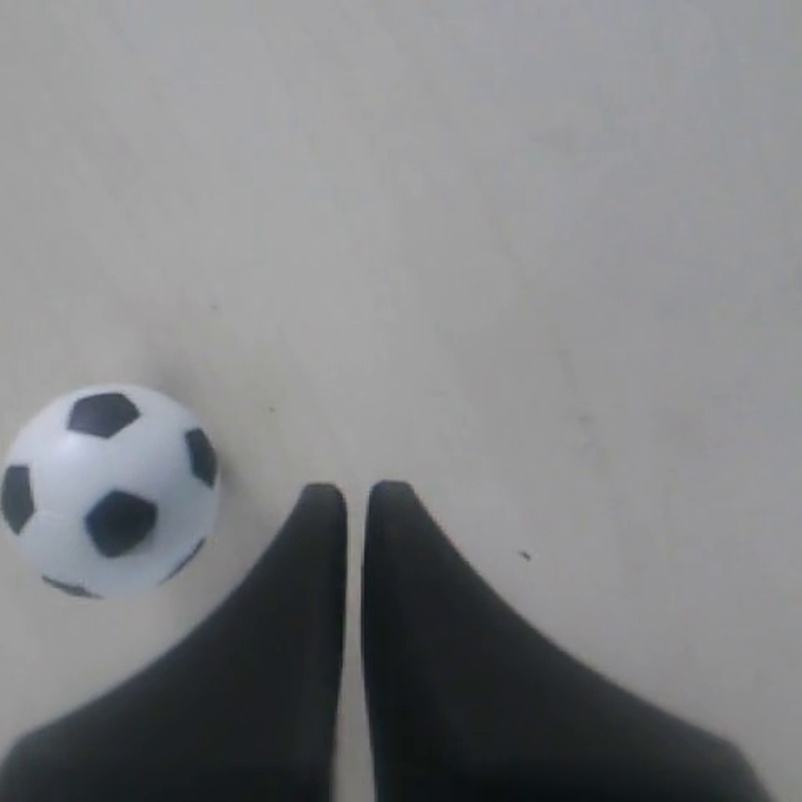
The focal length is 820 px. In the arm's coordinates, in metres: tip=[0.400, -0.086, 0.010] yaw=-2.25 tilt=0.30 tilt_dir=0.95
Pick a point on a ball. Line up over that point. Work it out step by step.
Ball: pixel (112, 492)
Spot straight below the gripper: (415, 487)
Gap right in the image ≈ -0.037 m
Gap up in the image ≈ 0.011 m
Image right, in the arm's axes = (cos(yaw), sin(yaw)) = (cos(-2.25), sin(-2.25)) = (-0.628, -0.778)
Image up, in the arm's axes = (-sin(yaw), cos(yaw)) = (0.778, -0.628)
Move = gap right × image right + gap up × image up = -0.037 × (-0.628, -0.778) + 0.011 × (0.778, -0.628) = (0.032, 0.022) m
New position = tip + move = (0.400, -0.086) + (0.032, 0.022) = (0.432, -0.064) m
Distance to move = √(0.032² + 0.022²) = 0.039 m
Already lined up (within 0.02 m)? 0.039 ≥ 0.02, so no
